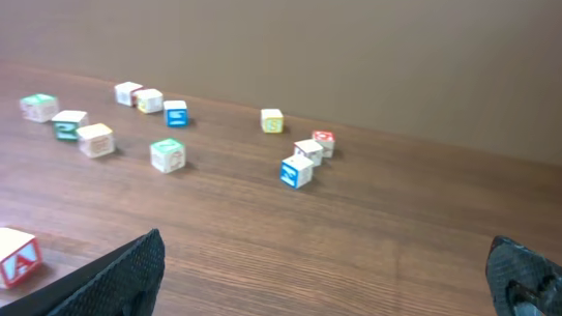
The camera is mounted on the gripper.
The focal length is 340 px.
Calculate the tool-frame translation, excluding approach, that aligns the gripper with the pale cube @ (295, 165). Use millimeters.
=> To line the gripper up with the pale cube @ (295, 165) in its own frame, it should move 41 millimeters left and 151 millimeters down.
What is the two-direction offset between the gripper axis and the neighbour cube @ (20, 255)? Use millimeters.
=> Aligning the claw with the neighbour cube @ (20, 255) in the gripper's own frame takes 239 millimeters left and 127 millimeters down.
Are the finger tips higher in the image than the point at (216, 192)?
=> No.
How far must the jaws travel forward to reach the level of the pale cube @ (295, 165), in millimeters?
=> Only counting the approach direction, the pale cube @ (295, 165) is forward of the fingertip plane by 303 millimeters.
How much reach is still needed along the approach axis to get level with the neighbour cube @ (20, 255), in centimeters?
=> Along the tool axis, the neighbour cube @ (20, 255) sits beyond the tool tip by 12.2 centimeters.
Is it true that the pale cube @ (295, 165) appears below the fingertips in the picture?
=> No.
